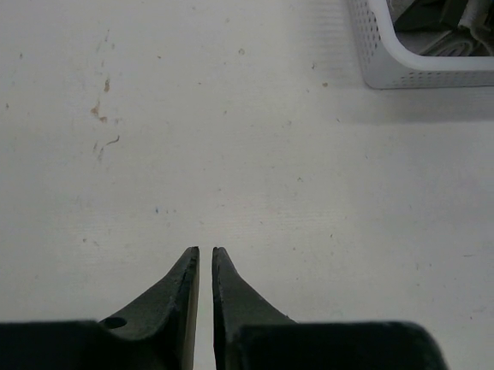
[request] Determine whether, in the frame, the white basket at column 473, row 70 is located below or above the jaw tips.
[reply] above
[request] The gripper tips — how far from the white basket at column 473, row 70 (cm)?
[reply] 32.3 cm
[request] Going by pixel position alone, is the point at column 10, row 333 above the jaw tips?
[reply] no
